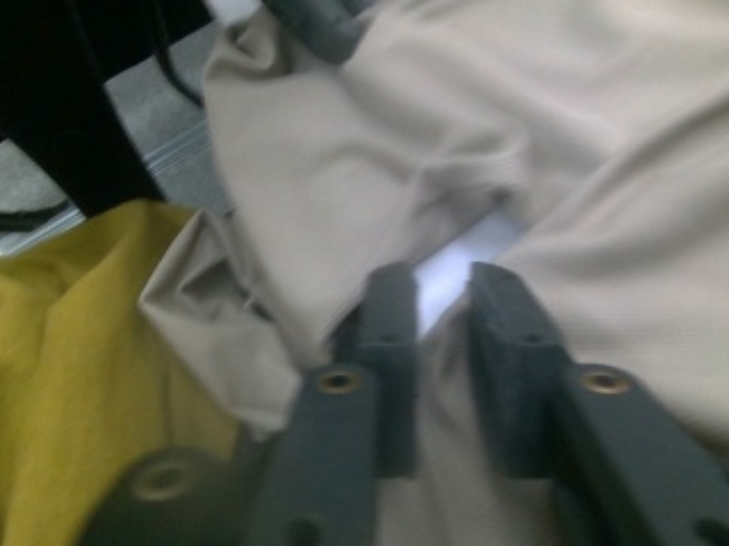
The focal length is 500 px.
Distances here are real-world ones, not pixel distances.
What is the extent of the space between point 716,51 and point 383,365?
146 millimetres

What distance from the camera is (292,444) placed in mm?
61

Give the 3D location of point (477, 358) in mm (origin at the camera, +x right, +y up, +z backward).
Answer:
(22, -16, -94)

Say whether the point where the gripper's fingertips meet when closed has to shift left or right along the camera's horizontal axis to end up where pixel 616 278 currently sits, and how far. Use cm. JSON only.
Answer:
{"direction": "right", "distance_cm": 4.0}

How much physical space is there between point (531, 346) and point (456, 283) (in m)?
0.052

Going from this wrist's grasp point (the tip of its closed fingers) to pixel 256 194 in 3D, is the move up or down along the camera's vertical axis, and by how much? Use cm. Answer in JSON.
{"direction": "up", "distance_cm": 3.3}

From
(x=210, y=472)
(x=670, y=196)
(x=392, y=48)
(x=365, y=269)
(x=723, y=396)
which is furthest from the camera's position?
(x=392, y=48)

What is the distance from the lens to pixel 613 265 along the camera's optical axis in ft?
0.358

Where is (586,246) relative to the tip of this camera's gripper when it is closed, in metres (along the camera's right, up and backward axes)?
(0.036, 0.013, -0.001)

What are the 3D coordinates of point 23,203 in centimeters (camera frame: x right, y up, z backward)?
(-82.9, 17.0, -125.6)

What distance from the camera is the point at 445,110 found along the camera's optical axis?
157mm

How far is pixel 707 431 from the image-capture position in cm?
8.1

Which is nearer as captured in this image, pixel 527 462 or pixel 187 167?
pixel 527 462

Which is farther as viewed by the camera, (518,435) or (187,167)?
(187,167)

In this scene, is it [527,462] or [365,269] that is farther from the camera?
[365,269]

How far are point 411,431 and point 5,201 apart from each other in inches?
59.41

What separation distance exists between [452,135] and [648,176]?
0.056m

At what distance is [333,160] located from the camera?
6.64 inches

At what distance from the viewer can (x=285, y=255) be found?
15.3 centimetres

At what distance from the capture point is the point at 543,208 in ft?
0.428

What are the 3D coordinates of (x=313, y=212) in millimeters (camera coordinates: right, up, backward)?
(-16, 20, -163)

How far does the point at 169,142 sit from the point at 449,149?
1337 mm

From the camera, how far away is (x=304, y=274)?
0.145 meters

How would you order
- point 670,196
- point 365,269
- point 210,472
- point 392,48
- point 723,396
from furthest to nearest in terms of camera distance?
1. point 392,48
2. point 365,269
3. point 670,196
4. point 723,396
5. point 210,472

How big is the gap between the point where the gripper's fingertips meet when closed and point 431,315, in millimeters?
11

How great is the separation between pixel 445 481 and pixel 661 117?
0.382 feet

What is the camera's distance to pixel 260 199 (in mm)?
169
